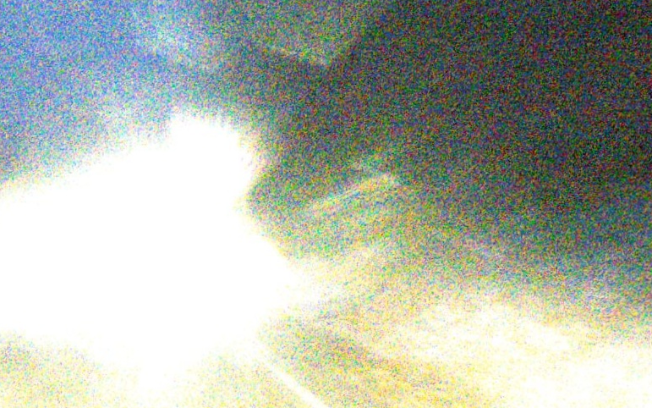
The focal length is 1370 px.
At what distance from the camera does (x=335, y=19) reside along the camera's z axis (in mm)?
32557

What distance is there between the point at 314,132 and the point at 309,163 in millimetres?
5780

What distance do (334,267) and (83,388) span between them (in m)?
22.0

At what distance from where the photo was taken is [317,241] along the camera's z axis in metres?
46.7

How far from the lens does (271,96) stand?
52.3m

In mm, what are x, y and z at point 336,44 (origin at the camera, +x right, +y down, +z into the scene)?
(311, -5052, 45855)

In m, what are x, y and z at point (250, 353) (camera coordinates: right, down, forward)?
(-1.07, 2.02, 19.37)

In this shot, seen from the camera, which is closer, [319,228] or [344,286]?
[344,286]

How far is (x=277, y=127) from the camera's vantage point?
5232 centimetres

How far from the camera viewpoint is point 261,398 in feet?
45.1

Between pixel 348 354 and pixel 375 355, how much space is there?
0.38 meters

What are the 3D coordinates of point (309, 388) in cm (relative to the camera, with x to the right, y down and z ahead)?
(-19, 190, 1490)

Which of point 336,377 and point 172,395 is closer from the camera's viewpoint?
point 172,395

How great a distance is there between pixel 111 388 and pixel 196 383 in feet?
3.58

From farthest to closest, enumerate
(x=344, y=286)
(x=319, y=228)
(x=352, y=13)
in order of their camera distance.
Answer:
(x=319, y=228), (x=344, y=286), (x=352, y=13)

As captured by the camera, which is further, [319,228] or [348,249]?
[319,228]

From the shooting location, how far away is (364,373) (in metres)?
14.7

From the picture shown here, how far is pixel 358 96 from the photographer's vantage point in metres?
38.9

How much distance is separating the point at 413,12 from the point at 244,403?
88.4 ft

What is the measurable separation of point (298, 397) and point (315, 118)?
39.5 m

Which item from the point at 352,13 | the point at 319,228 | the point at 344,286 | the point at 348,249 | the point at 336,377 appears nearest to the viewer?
the point at 336,377

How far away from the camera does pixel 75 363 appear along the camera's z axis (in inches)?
696

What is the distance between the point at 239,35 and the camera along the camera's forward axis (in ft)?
150
